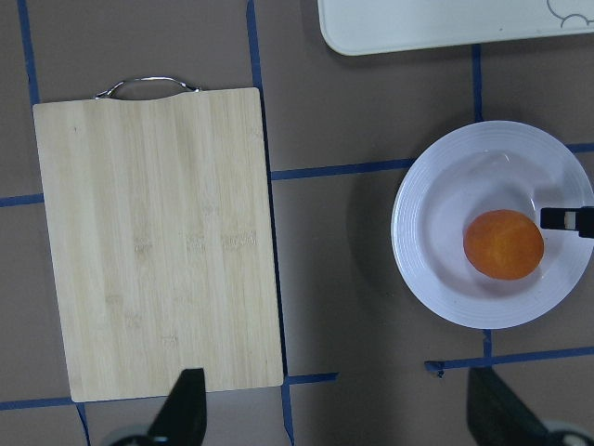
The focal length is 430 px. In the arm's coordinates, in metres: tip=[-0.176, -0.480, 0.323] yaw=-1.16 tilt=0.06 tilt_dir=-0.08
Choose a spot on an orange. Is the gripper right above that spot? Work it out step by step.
Orange: pixel (504, 243)
Going straight down, the gripper lands at: (304, 258)
Offset right in the image: about 0.194 m
Offset up in the image: about 0.019 m
Image right, in the arm's axes = (cos(yaw), sin(yaw)) = (cos(-1.16), sin(-1.16)) = (0.399, -0.917)
Image up, in the arm's axes = (-sin(yaw), cos(yaw)) = (0.917, 0.399)
Move = offset right * image right + offset up * image up = 0.194 * (0.399, -0.917) + 0.019 * (0.917, 0.399) = (0.095, -0.170) m
New position = tip + move = (-0.176, -0.480) + (0.095, -0.170) = (-0.081, -0.650) m
Distance to move = sqrt(0.095^2 + (-0.170)^2) = 0.195 m
Lined up (within 0.02 m)? 0.195 >= 0.02, so no
